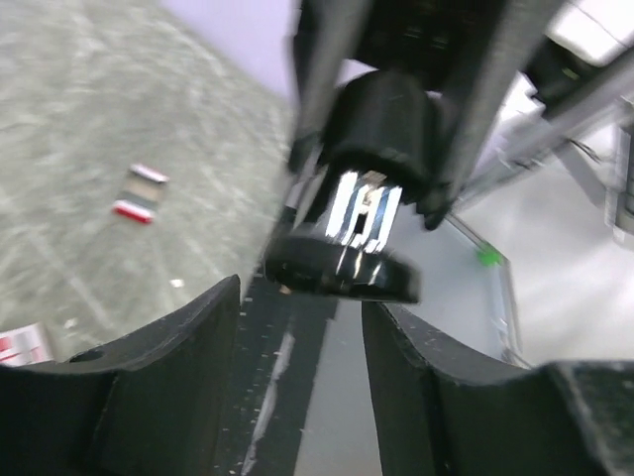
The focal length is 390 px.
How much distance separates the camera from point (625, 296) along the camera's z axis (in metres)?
0.905

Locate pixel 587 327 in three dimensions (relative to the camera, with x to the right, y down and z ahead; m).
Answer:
(0.699, 0.224, 0.985)

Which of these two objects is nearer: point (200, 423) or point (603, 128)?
point (200, 423)

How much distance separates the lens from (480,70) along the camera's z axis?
0.090 m

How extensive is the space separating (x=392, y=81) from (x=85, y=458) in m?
0.094

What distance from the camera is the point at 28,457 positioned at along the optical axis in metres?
0.046

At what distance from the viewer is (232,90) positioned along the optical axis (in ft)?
2.083

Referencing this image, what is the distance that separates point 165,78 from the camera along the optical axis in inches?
21.87

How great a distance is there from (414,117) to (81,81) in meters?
0.514

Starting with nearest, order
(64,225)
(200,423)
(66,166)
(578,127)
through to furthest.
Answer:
1. (200,423)
2. (64,225)
3. (66,166)
4. (578,127)

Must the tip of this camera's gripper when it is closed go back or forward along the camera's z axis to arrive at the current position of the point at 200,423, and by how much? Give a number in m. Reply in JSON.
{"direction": "back", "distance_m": 0.047}

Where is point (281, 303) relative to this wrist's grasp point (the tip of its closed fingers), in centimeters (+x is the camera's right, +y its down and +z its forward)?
(-3.6, 6.1, 33.1)

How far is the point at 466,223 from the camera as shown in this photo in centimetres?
91.8

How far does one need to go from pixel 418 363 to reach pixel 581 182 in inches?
30.31

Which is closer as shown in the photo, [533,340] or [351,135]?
[351,135]

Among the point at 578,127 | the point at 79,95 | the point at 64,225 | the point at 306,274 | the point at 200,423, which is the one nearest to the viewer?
the point at 306,274

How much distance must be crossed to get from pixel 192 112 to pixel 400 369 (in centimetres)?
55.3

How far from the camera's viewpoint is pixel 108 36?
529mm

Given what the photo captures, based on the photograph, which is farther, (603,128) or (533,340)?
(533,340)

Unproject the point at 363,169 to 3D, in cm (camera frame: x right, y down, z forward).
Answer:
(1.1, -1.6, 8.9)

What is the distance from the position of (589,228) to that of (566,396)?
39.87 inches

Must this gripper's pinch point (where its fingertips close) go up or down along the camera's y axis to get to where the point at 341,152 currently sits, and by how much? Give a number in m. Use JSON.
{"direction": "up", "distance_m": 0.037}

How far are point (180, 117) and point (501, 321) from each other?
715 mm

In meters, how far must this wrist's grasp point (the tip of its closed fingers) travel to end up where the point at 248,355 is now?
0.301

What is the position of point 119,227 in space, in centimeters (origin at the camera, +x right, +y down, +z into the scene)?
(-20.7, -1.4, 40.7)

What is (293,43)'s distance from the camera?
0.448ft

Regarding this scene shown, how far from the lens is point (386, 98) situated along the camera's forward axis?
90 millimetres
